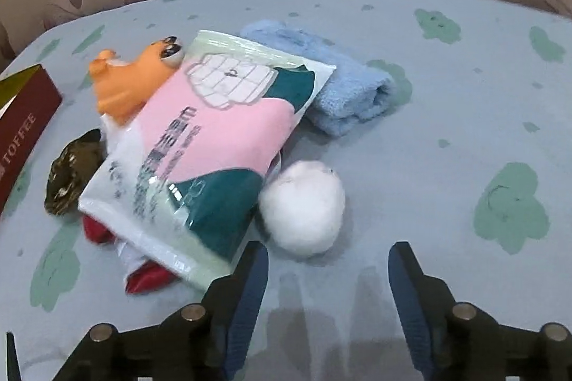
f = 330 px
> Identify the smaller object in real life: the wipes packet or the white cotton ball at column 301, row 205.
the white cotton ball
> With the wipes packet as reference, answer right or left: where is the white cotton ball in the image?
right
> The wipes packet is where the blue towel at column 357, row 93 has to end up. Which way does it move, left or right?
left
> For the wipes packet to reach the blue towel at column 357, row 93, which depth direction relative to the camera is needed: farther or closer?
farther
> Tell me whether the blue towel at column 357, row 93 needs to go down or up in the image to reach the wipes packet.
down
